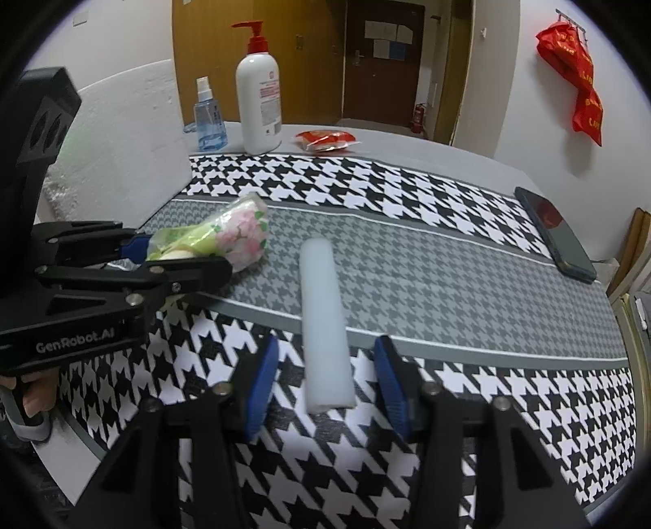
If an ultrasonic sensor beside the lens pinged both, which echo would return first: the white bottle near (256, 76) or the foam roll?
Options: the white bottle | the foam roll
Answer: the foam roll
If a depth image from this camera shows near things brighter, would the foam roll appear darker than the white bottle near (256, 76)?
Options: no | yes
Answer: no
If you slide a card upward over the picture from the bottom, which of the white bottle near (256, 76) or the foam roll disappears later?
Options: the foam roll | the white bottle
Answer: the white bottle
